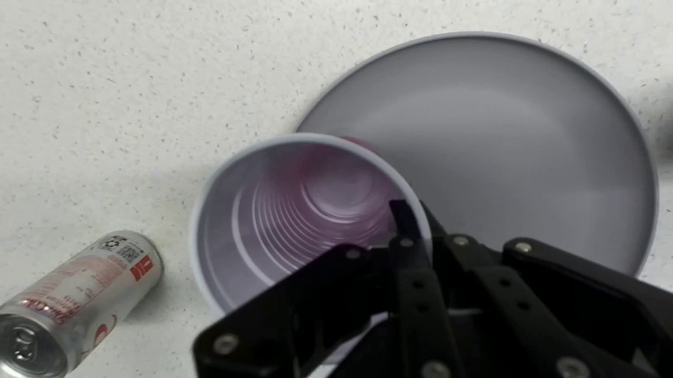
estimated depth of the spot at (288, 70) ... 26 centimetres
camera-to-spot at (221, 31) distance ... 26 centimetres
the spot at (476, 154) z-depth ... 27 centimetres
